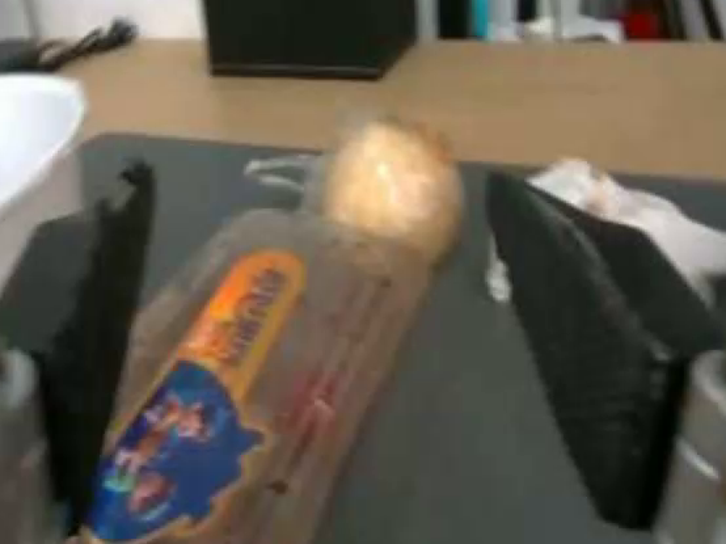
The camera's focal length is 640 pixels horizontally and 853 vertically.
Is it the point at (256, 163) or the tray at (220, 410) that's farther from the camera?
The point at (256, 163) is deeper.
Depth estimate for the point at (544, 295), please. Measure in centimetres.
Roughly 11.9 cm from the viewpoint.
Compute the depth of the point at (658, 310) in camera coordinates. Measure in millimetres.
About 97 mm from the camera.
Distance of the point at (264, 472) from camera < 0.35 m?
Yes
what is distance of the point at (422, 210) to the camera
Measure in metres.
It's about 0.338 m away.
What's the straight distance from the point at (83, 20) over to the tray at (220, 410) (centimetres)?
I'd say 82.8 cm.
